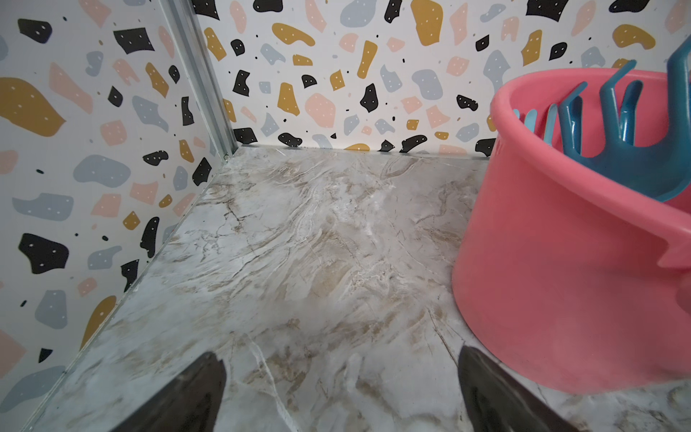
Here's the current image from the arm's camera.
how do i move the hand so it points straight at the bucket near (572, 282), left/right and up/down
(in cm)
right 12.8, up 0.1

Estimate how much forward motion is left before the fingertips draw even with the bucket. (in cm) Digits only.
4.4

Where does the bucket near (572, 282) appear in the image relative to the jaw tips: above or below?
above

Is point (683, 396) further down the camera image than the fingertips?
yes

